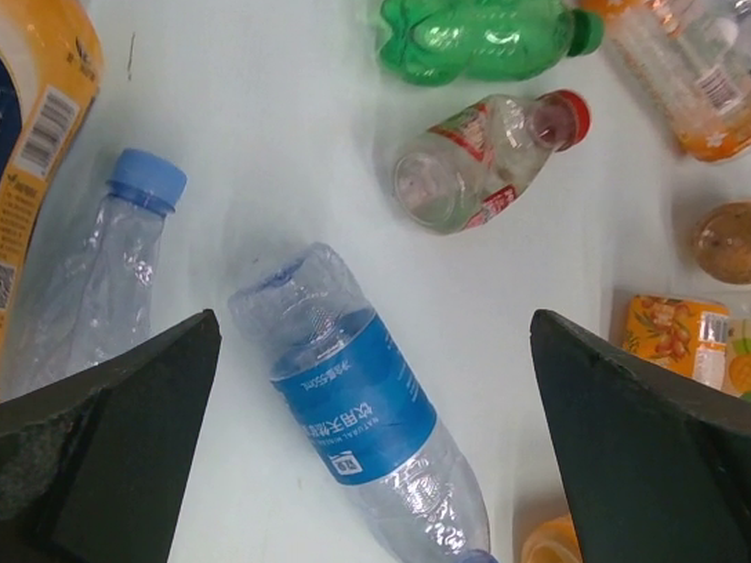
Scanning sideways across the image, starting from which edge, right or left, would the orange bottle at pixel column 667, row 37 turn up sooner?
right
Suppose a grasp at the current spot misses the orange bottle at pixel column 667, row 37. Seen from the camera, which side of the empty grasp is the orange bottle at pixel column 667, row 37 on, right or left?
right
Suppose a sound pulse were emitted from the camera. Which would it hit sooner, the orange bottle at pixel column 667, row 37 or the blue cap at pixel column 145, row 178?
the blue cap
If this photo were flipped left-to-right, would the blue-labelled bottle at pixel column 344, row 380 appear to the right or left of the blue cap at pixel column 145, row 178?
left
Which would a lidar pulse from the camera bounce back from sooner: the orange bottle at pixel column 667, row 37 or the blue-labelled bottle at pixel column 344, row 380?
the blue-labelled bottle
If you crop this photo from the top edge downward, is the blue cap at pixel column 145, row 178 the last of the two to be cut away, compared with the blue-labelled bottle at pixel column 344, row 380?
no
